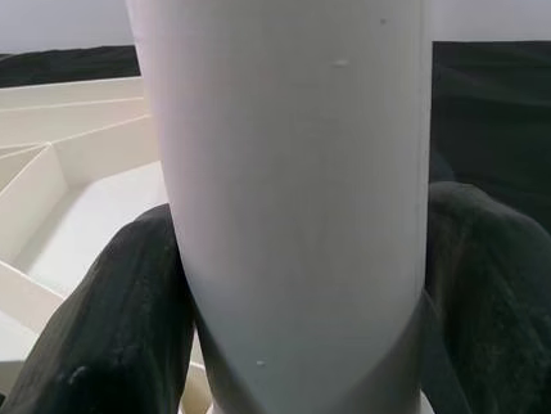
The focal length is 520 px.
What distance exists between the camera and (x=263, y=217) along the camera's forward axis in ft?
0.203

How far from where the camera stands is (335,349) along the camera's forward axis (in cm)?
7.1

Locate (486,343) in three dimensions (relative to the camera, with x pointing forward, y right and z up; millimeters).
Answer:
(67, 27, -17)

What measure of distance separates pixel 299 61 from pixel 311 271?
2.6 centimetres

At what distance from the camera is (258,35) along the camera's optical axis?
5.5 cm

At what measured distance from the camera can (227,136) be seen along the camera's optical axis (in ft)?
0.195

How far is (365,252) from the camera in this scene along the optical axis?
6.5 centimetres

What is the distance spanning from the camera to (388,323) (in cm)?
7.2

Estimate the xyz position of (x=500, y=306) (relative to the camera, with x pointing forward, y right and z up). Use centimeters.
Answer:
(6.3, 2.7, -1.2)

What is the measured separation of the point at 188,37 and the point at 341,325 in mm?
41

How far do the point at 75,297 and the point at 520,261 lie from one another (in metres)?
0.056

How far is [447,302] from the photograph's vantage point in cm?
7.6

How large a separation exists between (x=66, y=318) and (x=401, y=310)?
0.044 m

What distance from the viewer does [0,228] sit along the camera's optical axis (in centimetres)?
26.8

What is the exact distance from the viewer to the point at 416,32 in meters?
0.060

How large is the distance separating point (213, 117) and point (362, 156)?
1.8 centimetres

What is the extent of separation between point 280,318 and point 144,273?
1.9cm

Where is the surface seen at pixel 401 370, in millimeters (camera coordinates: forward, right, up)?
(78, 18, -24)
